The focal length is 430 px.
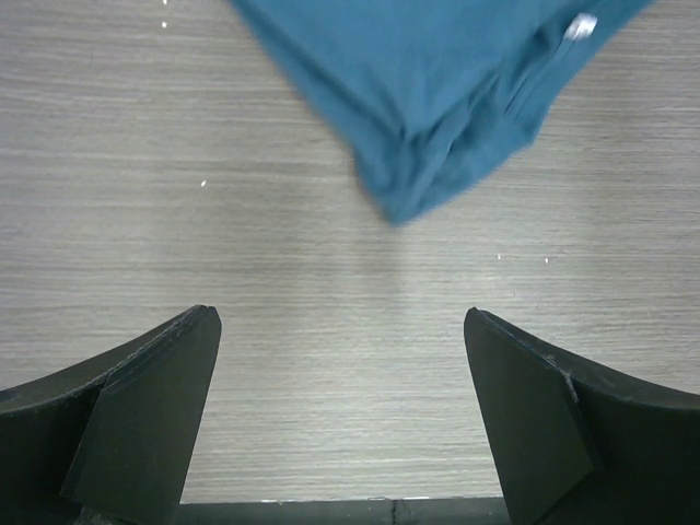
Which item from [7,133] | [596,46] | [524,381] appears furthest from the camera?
[596,46]

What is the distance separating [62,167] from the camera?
26.8cm

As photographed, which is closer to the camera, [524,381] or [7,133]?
[524,381]

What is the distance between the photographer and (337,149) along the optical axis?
0.923ft

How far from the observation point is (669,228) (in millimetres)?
303

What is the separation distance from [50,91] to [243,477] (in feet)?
0.92

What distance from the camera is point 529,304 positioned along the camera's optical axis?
0.30 m

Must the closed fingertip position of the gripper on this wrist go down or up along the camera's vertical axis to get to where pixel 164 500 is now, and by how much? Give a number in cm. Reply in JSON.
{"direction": "down", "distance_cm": 4.1}

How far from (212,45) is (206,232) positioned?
0.390 feet

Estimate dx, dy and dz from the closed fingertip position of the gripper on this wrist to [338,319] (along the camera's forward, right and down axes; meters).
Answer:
(0.140, -0.005, 0.019)

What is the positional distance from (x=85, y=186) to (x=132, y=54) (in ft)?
0.29

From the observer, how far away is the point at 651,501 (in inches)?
2.51

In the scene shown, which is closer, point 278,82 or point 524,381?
point 524,381

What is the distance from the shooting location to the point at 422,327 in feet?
0.96

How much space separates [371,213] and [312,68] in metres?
0.10

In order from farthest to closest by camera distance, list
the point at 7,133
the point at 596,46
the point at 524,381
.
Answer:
1. the point at 596,46
2. the point at 7,133
3. the point at 524,381

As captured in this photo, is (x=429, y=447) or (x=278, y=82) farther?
(x=429, y=447)

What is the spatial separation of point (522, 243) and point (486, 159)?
6.4 centimetres

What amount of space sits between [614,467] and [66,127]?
32.0 centimetres

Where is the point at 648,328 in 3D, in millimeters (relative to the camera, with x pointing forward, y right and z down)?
(307, 215, 46)

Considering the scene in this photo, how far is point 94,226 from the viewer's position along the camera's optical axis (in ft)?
0.89

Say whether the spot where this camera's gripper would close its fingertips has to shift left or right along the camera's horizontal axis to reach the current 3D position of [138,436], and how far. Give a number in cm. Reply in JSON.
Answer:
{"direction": "left", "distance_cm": 4.3}

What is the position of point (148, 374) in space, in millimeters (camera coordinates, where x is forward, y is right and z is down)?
(96, -46, 25)

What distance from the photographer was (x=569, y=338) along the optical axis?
303mm

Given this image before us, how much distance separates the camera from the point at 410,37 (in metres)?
0.28

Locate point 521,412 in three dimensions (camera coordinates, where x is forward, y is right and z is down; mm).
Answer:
(103, 41, 36)

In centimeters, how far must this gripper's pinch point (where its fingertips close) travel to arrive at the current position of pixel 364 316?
14.3
